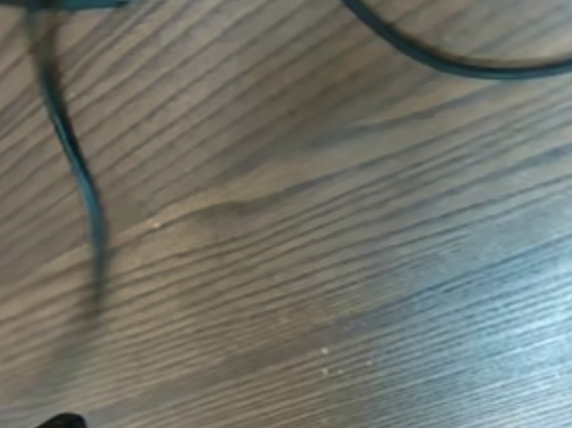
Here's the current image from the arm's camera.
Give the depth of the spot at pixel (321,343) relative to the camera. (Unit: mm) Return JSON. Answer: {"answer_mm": 277}
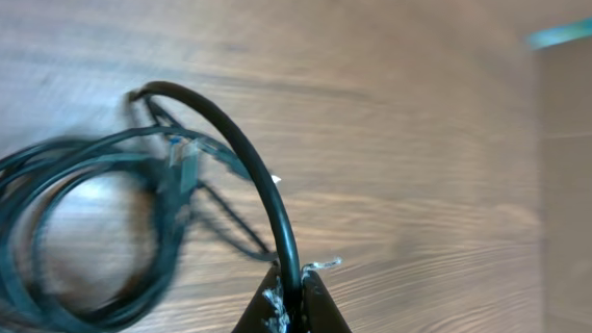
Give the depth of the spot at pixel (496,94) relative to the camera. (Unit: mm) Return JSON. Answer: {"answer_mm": 638}
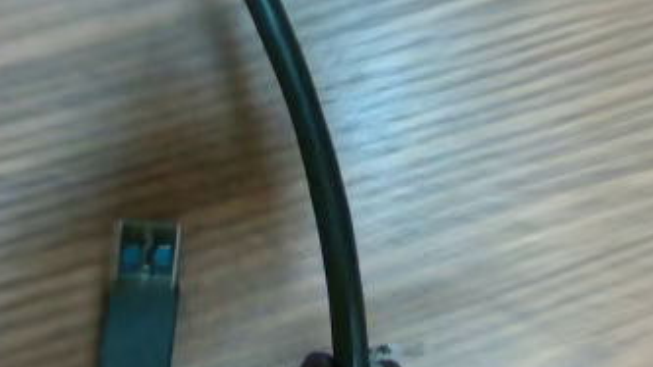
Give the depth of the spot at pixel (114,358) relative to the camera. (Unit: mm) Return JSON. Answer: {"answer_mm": 132}
